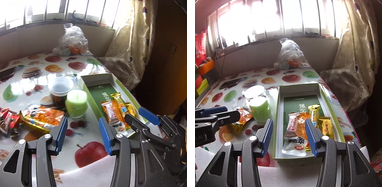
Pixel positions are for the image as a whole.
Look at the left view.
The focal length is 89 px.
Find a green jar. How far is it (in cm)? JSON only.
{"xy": [76, 103], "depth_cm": 19.6}
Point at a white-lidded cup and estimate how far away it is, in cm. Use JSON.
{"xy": [61, 86], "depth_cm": 22.9}
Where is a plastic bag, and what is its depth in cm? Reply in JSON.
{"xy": [73, 41], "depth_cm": 42.7}
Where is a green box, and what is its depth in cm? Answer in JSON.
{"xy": [97, 77], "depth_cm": 34.2}
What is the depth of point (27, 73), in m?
0.338
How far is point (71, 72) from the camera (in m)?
0.377
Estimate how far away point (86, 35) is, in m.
0.558
